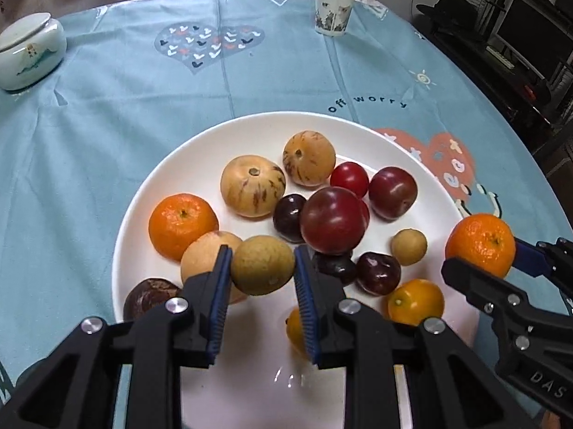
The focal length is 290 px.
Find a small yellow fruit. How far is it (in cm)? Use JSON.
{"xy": [309, 154], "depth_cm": 20.5}
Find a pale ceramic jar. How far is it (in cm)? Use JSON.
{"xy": [34, 60], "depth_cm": 27.8}
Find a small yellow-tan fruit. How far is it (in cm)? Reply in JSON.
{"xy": [262, 265], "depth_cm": 11.1}
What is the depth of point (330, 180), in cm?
21.6
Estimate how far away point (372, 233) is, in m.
0.21
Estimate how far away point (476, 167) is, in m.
0.27
